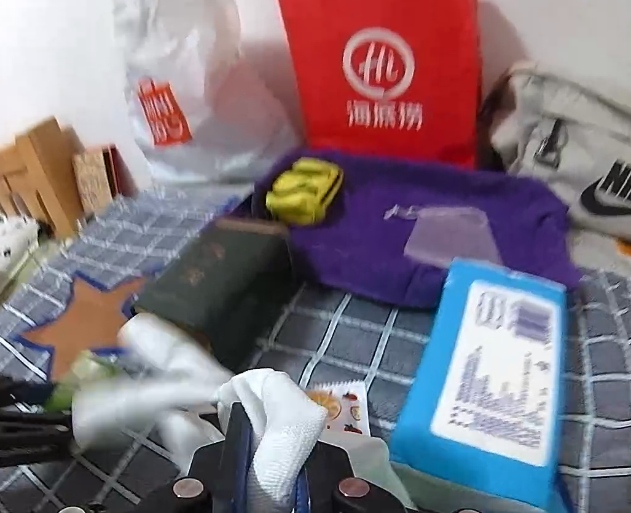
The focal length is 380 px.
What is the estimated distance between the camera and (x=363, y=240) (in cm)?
37.2

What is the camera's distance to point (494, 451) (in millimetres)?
147

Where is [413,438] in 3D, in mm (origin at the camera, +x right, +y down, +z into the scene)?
(49, 84, 160)

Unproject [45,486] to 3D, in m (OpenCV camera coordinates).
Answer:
(-0.196, 0.162, 0.186)

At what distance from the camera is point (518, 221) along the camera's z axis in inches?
14.49

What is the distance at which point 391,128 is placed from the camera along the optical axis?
1.472 feet

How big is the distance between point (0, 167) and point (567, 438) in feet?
4.79

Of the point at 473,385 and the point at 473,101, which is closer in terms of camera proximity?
the point at 473,385

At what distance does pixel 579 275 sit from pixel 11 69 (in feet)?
4.35

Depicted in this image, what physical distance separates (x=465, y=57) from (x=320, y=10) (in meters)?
0.17

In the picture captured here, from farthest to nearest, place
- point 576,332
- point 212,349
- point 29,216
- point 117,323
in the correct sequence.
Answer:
point 29,216 > point 117,323 > point 576,332 > point 212,349

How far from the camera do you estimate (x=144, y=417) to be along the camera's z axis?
0.464 ft

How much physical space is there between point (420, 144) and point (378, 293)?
0.785ft

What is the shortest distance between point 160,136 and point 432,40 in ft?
1.22

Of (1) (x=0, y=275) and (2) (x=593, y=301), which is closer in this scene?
(2) (x=593, y=301)

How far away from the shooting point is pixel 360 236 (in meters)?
0.38

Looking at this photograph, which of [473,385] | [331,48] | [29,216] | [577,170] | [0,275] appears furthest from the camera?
[29,216]

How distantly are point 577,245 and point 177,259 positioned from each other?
0.41 m

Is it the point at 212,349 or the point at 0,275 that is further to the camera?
the point at 0,275

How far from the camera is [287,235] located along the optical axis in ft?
1.01

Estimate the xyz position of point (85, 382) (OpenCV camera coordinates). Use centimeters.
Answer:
(-16.8, 8.8, 22.9)

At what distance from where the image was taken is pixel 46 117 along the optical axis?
2.706 feet

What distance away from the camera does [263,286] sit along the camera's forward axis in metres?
0.28
